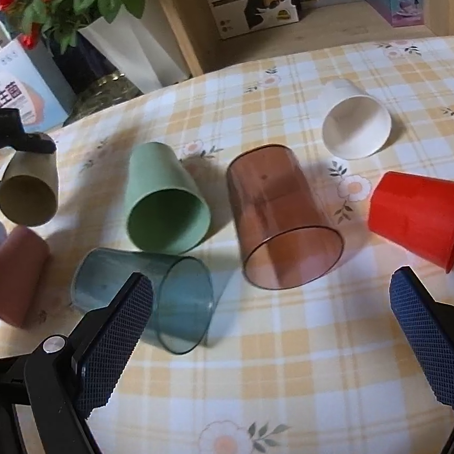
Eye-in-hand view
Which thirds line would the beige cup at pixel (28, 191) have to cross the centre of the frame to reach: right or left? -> right
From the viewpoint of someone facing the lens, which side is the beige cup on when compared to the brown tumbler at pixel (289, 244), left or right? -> right
